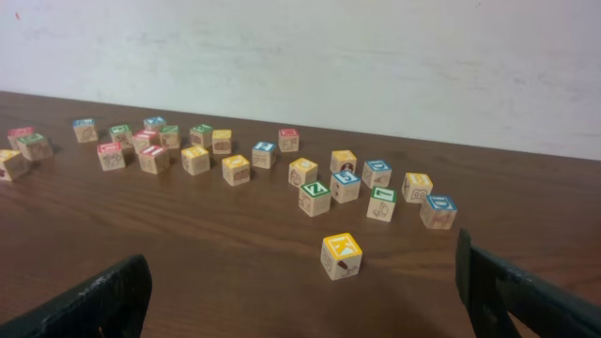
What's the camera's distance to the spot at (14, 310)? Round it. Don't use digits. Twenty-six centimetres.
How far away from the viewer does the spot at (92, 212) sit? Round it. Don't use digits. Thirty-seven centimetres.
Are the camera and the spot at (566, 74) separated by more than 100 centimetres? No.
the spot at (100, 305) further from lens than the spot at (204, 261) No.
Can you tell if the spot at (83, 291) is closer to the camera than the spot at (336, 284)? Yes.
